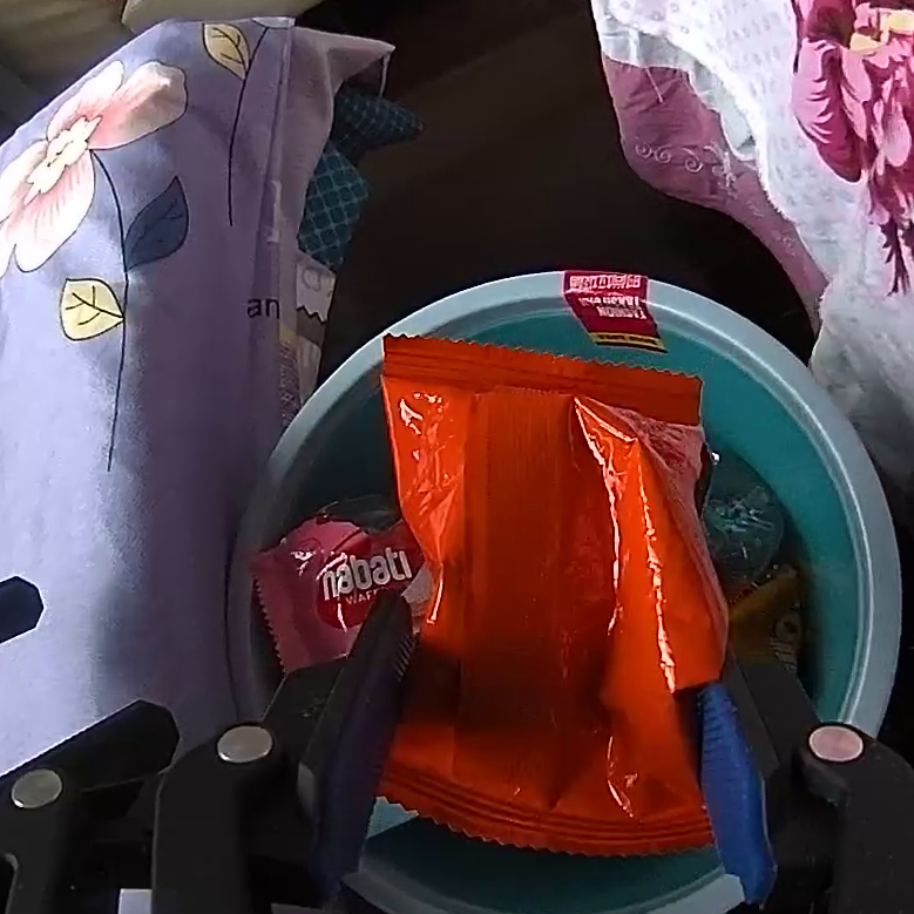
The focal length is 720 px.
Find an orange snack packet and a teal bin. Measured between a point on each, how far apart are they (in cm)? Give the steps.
Orange snack packet: pixel (542, 474), depth ≈ 11.7 cm
Teal bin: pixel (523, 904), depth ≈ 20.2 cm
Gap across the image ≈ 15.0 cm
Depth gap = 20.2 - 11.7 = 8.5 cm
Distance = sqrt(gap across the image^2 + depth gap^2) = sqrt(15.0^2 + 8.5^2) = 17.2 cm
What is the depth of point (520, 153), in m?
0.931
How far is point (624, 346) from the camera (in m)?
0.271
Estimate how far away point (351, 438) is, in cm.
27.9
